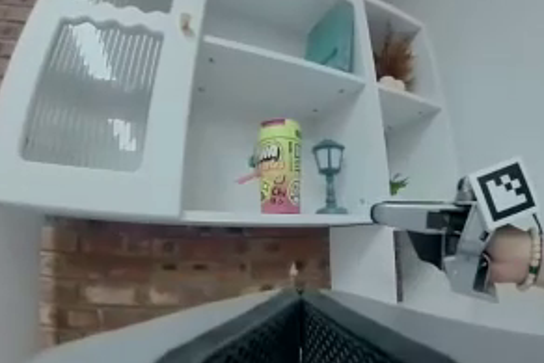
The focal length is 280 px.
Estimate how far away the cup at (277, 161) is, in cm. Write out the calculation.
Real size ≈ 16.7 cm
Edges: (277, 120), (277, 213)
Size in pixels = 213 - 120 = 93 px
Depth = focal length · real size / size in pixels = 280 · 16.7 / 93 = 50.3 cm
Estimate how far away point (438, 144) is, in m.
0.775
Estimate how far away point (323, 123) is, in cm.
78.4
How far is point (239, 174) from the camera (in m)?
0.694
